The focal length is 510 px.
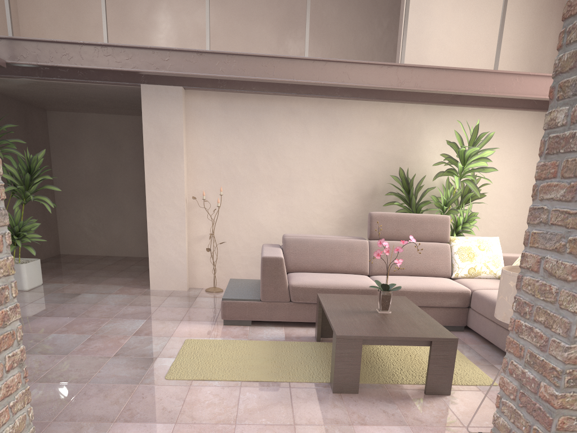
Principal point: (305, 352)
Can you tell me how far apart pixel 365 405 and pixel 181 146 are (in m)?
3.70

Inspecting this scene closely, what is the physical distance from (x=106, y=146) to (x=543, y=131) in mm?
5858

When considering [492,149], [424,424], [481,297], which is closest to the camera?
[424,424]

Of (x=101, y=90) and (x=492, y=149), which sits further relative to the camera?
(x=101, y=90)

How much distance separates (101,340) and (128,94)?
3357 mm

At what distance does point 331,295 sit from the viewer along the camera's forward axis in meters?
3.93

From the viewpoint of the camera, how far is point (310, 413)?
8.77 ft

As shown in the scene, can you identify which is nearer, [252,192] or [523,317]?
[523,317]

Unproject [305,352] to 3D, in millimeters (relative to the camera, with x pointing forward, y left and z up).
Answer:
(3656, 1, 3)

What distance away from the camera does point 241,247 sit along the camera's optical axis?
5.70m

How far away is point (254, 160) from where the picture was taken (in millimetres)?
5430

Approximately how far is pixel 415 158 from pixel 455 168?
46 cm

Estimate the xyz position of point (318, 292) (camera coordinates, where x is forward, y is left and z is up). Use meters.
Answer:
(4.23, -0.10, 0.50)

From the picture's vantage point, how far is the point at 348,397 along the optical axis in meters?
2.90

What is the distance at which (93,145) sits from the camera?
7467mm

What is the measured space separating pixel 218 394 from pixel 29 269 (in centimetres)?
354

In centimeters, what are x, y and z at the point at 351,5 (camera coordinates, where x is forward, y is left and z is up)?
(663, -59, 450)

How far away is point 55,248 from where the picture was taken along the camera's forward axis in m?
7.70

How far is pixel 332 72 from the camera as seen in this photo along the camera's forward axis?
181 inches

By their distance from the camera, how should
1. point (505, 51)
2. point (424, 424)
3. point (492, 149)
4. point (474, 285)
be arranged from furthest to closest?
1. point (505, 51)
2. point (492, 149)
3. point (474, 285)
4. point (424, 424)

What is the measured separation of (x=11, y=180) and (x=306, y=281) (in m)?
3.45

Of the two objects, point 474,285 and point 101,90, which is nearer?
point 474,285

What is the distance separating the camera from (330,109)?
533cm
